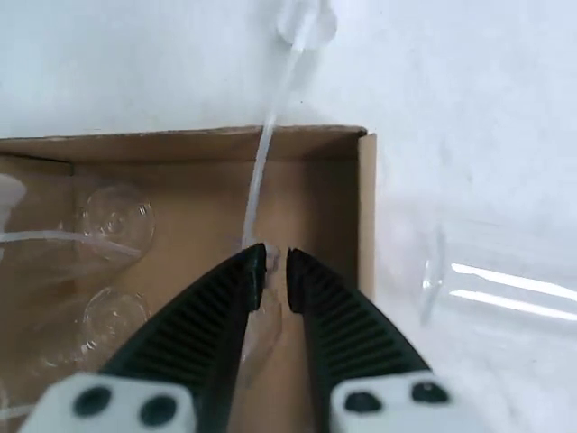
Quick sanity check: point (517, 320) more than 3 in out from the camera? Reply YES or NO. YES
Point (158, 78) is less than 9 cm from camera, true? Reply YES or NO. NO
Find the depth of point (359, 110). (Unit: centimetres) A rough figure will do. roughly 18 cm
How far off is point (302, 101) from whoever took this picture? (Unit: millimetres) roughly 186 mm
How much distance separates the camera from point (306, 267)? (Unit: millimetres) roughly 127 mm
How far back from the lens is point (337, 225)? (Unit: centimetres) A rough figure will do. roughly 18 cm
